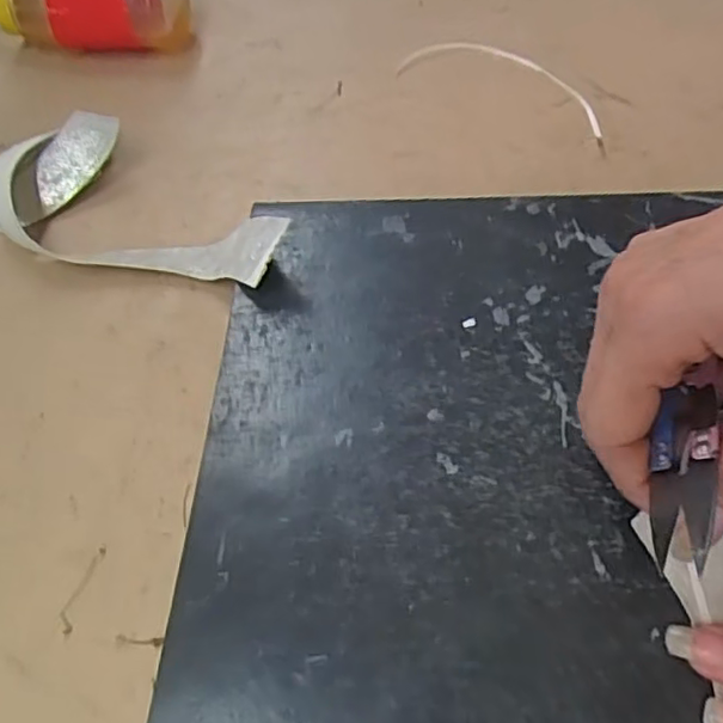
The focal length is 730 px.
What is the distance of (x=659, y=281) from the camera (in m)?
0.201

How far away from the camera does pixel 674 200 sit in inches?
12.15

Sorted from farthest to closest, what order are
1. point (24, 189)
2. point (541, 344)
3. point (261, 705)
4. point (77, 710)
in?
point (24, 189) → point (541, 344) → point (77, 710) → point (261, 705)

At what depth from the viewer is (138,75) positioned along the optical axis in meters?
0.433

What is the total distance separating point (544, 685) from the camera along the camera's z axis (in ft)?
0.694

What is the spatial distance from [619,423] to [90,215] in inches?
10.91

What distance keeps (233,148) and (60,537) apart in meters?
0.221

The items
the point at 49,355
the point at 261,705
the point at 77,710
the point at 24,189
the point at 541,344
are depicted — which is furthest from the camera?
the point at 24,189

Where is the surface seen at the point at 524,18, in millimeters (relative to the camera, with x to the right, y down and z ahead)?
(97, -206, 430)

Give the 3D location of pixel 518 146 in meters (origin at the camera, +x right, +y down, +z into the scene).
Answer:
(0.080, -0.109, 0.366)

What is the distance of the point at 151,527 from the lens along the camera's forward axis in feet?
0.887

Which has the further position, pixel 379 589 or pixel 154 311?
pixel 154 311

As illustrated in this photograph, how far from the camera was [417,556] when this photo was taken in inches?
9.24

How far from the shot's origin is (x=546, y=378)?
10.47 inches

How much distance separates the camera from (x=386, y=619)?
225 millimetres

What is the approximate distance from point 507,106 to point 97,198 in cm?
22.1

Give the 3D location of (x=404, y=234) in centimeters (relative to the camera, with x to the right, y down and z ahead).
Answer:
(1.8, -5.4, 31.0)

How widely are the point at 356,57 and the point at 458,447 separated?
10.60 inches

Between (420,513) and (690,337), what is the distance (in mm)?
101

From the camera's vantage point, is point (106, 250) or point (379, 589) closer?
point (379, 589)

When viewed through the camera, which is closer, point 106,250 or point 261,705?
point 261,705

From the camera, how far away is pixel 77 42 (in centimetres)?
43.1
